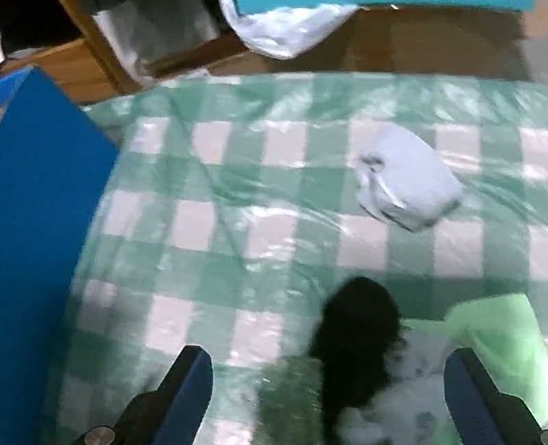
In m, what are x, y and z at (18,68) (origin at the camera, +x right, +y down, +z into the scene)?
(-0.644, -0.387, 0.860)

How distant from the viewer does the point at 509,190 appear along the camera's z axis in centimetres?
23.8

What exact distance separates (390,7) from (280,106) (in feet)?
0.77

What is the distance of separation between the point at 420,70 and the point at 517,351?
430mm

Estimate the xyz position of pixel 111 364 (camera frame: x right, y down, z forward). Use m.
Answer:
(-0.108, 0.090, 0.250)

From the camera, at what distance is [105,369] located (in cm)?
24.9

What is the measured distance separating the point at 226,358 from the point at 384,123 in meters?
0.18

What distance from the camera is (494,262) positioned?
0.23 meters

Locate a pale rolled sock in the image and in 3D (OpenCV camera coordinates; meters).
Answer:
(407, 186), at (0.070, -0.019, 0.215)

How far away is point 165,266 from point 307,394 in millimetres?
141

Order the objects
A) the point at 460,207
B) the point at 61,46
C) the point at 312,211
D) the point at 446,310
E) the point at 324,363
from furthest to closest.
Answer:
the point at 61,46, the point at 312,211, the point at 460,207, the point at 446,310, the point at 324,363

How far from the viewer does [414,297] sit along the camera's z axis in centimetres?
23.3

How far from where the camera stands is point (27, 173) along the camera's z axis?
0.24m

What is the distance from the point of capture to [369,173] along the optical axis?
0.24 m

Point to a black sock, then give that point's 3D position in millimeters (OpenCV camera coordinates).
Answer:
(356, 333), at (36, 50, 182)

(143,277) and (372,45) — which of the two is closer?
(143,277)

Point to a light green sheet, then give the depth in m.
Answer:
(506, 340), 0.198 m

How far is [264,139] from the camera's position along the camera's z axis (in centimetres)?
29.9

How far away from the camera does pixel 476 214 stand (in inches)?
9.46

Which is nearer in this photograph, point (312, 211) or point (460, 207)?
point (460, 207)
